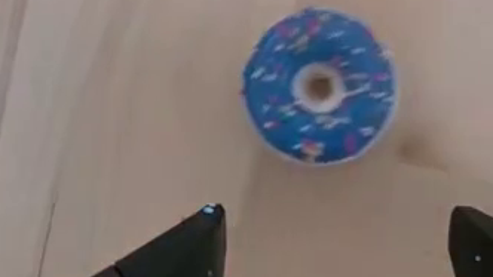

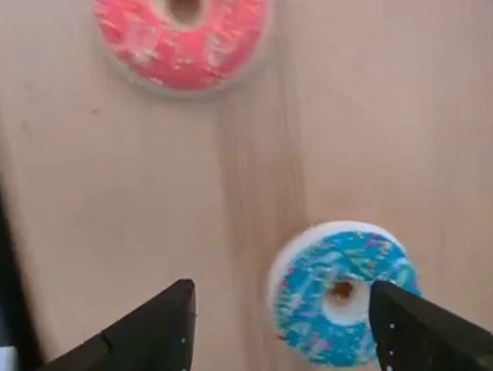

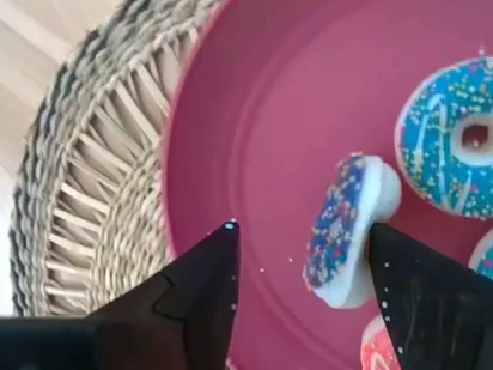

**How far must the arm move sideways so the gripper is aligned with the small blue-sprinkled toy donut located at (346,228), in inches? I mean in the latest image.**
0.5 inches right, approximately.

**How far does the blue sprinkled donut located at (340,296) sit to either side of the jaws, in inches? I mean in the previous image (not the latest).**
0.7 inches right or so.

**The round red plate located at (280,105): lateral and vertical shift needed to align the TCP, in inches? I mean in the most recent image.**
0.2 inches left and 1.3 inches up.

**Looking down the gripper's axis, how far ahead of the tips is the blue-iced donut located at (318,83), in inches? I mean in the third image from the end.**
Approximately 1.8 inches.

